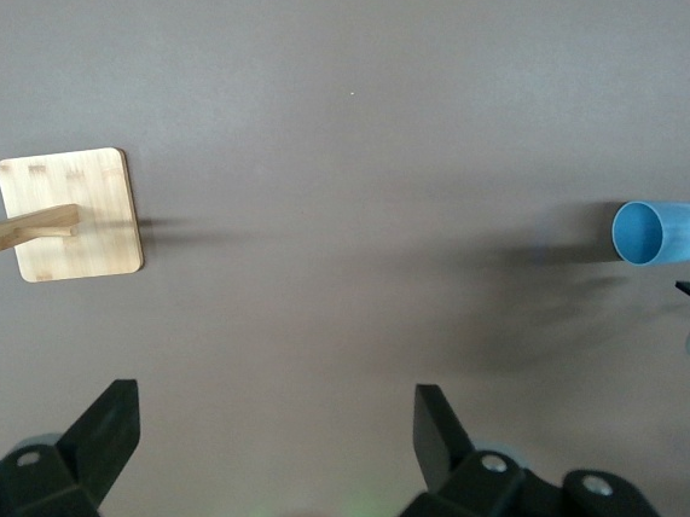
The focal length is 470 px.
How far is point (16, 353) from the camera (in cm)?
64.2
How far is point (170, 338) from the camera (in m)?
0.634
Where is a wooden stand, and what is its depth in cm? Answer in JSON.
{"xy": [79, 216], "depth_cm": 59.1}
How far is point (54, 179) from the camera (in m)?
0.583
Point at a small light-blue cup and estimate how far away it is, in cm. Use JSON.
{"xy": [650, 231], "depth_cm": 56.3}
